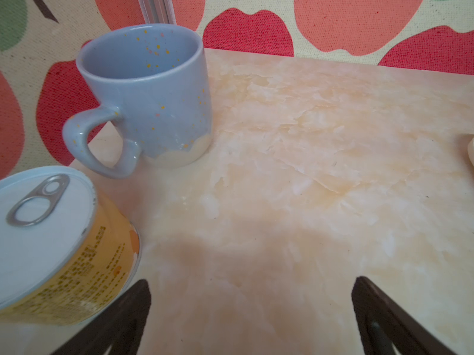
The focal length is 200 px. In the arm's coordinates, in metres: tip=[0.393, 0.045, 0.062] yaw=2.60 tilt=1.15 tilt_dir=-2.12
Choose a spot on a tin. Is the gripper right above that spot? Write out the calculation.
Tin: pixel (28, 230)
Going straight down, the gripper lands at: (247, 305)
Error right in the image ~ -0.114 m
Error up in the image ~ 0.023 m
Image right, in the arm's axes = (cos(yaw), sin(yaw)) = (cos(2.60), sin(2.60)) = (-0.857, 0.516)
Image up, in the arm's axes = (-sin(yaw), cos(yaw)) = (-0.516, -0.857)
Move = error right * image right + error up * image up = -0.114 * (-0.857, 0.516) + 0.023 * (-0.516, -0.857) = (0.086, -0.079) m
New position = tip + move = (0.393, 0.045) + (0.086, -0.079) = (0.479, -0.034) m
Length of the move = sqrt(0.086**2 + (-0.079)**2) = 0.117 m
Lined up (within 0.02 m)? 0.117 >= 0.02, so no
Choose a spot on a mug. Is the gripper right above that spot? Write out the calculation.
Mug: pixel (151, 92)
Going straight down, the gripper lands at: (247, 305)
Error right in the image ~ -0.065 m
Error up in the image ~ 0.102 m
Image right, in the arm's axes = (cos(yaw), sin(yaw)) = (cos(2.60), sin(2.60)) = (-0.857, 0.516)
Image up, in the arm's axes = (-sin(yaw), cos(yaw)) = (-0.516, -0.857)
Move = error right * image right + error up * image up = -0.065 * (-0.857, 0.516) + 0.102 * (-0.516, -0.857) = (0.003, -0.121) m
New position = tip + move = (0.393, 0.045) + (0.003, -0.121) = (0.396, -0.076) m
Length of the move = sqrt(0.003**2 + (-0.121)**2) = 0.121 m
Lined up (within 0.02 m)? 0.121 >= 0.02, so no
